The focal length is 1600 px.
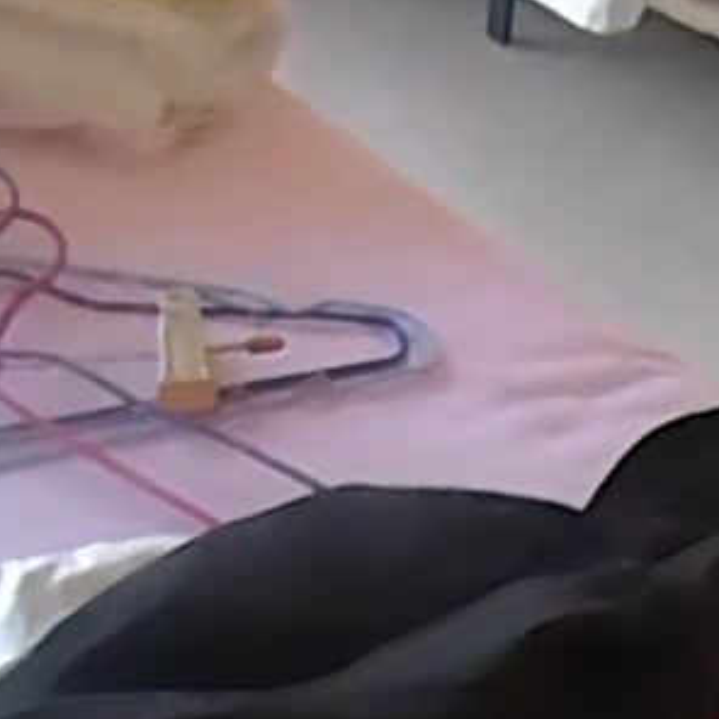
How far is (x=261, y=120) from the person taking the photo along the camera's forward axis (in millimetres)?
755

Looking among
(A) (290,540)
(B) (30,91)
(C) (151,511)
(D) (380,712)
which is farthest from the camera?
(B) (30,91)

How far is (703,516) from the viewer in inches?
21.72

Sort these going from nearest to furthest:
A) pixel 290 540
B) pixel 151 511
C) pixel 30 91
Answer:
pixel 290 540
pixel 151 511
pixel 30 91

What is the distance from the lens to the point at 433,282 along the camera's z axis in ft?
2.242

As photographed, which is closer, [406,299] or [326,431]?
[326,431]

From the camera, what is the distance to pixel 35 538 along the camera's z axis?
55.5cm

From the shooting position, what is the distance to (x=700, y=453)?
0.589m

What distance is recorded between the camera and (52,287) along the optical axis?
0.650 m

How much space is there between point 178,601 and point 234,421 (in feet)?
0.404

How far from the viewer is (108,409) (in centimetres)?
60.1

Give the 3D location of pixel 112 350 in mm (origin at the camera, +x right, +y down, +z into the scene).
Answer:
(-97, -3, 628)

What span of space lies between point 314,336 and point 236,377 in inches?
1.61

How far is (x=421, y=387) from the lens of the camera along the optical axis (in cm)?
62.4

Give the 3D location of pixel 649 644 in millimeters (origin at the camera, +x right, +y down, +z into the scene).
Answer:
(68, 67, 377)

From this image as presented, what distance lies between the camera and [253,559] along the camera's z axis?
1.650ft

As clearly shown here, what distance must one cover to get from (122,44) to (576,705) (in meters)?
0.455

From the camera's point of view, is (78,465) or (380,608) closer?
(380,608)

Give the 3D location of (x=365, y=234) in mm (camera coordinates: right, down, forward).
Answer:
(3, -54, 694)

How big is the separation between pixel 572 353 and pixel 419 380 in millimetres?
74

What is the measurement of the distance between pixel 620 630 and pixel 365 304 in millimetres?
303

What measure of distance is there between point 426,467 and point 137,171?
22.1 cm

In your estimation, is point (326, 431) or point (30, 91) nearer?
point (326, 431)
